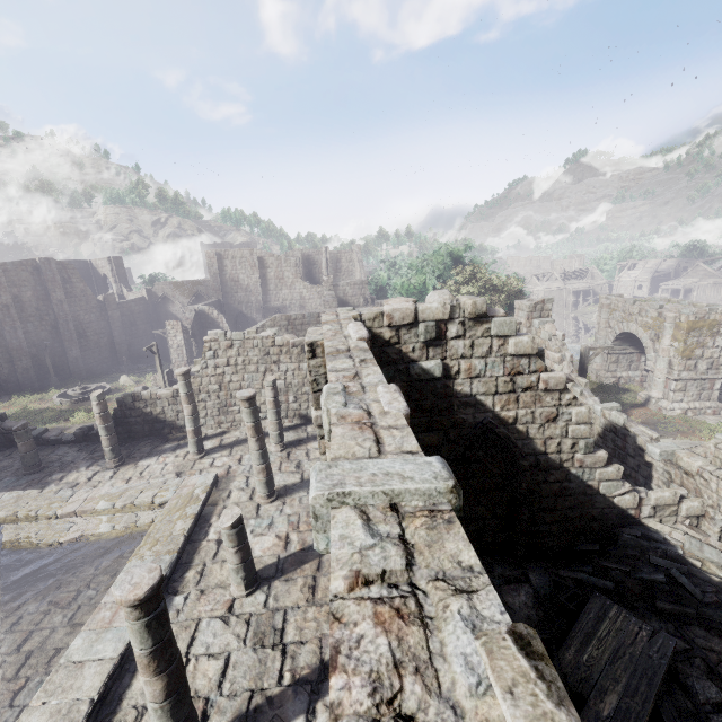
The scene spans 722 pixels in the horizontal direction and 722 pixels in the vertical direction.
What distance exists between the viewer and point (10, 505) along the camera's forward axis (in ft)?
41.3

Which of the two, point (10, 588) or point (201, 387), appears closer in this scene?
point (10, 588)

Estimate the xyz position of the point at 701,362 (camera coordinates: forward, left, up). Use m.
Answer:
(19.73, -18.59, -0.09)

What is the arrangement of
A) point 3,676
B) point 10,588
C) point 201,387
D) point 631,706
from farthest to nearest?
1. point 201,387
2. point 10,588
3. point 3,676
4. point 631,706

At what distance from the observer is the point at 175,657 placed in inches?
208

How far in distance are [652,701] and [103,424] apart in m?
17.9

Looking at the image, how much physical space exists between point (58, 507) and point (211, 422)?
21.7 feet

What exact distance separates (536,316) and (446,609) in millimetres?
18451

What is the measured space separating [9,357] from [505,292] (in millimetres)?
44767

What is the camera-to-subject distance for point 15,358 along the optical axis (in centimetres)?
3334

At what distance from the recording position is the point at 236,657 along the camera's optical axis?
7688 mm

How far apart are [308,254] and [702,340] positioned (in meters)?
47.4

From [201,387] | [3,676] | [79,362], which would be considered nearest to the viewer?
[3,676]

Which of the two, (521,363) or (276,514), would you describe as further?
(276,514)

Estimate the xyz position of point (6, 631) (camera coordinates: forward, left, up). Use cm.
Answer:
(874, 859, -654)

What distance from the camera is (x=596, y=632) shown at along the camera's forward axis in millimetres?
7117

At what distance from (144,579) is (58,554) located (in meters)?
9.41

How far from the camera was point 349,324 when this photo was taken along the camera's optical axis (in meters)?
6.05

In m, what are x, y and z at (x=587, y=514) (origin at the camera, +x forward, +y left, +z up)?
(9.29, -5.82, -3.96)

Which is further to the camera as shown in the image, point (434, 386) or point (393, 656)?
point (434, 386)

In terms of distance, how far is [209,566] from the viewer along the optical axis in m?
9.93

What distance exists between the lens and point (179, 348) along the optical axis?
32875mm

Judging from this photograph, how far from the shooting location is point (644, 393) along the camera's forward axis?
22.2 m
